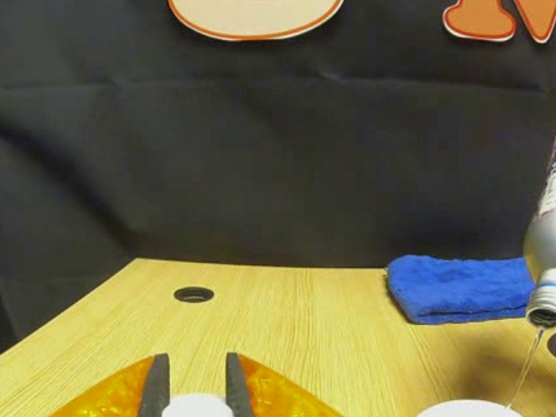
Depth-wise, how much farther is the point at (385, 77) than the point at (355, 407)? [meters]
Approximately 0.241 metres.

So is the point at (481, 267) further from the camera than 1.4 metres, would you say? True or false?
False

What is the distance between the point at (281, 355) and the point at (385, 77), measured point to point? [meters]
I'd say 0.441 metres.

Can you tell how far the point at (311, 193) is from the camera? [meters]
Its depth is about 0.641 metres.

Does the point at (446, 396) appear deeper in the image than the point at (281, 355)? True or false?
False

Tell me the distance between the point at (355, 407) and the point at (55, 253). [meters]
It's about 0.577 metres.

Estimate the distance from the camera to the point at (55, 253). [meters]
Its depth is about 0.650 metres.

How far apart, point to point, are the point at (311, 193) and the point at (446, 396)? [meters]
My estimate is 0.401 metres.

